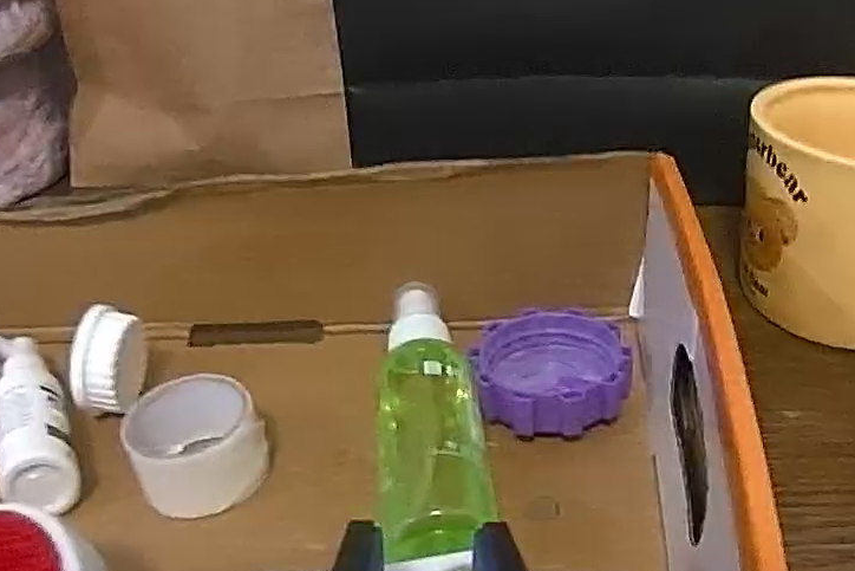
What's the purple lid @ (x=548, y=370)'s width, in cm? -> It's about 5.1 cm across.
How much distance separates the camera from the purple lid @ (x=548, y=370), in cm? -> About 28.2 cm.
